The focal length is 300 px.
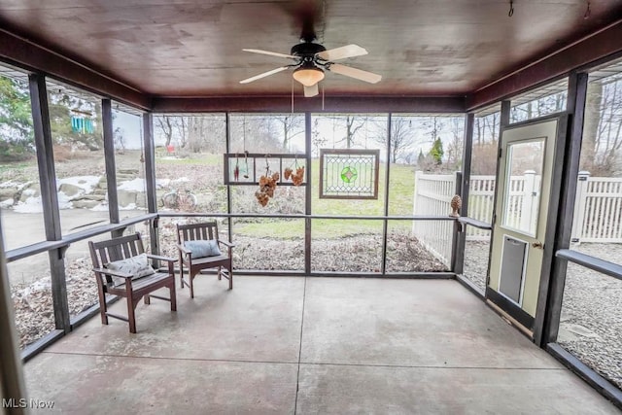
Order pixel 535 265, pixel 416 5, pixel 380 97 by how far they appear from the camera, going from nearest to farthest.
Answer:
pixel 416 5 → pixel 535 265 → pixel 380 97

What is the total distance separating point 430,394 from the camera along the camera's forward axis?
218 cm

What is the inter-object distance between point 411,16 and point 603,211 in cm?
239

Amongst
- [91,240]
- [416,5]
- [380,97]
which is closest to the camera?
[416,5]

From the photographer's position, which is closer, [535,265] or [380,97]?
[535,265]

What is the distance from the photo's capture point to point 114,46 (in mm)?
2531

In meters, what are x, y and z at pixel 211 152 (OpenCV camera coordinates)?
(-1.51, -0.84, 4.55)

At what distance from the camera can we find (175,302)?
3.39 metres

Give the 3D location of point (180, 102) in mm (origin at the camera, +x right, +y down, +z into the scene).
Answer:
(-1857, -1491, 4266)

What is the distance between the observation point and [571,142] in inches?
99.5

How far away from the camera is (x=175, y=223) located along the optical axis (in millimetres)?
4730

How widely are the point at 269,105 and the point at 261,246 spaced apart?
7.08 feet

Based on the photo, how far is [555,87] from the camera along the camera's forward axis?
2.85 m

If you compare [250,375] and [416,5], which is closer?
[416,5]

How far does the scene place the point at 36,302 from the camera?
2.90 meters

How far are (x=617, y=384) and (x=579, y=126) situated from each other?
1.99m

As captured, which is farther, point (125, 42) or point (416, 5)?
point (125, 42)

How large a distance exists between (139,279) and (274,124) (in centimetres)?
265

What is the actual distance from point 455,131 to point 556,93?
1.54m

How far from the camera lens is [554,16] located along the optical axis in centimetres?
203

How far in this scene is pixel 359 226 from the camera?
480 cm

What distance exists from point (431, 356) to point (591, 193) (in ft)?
6.55

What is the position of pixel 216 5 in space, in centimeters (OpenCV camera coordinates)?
(-60, -128, 190)
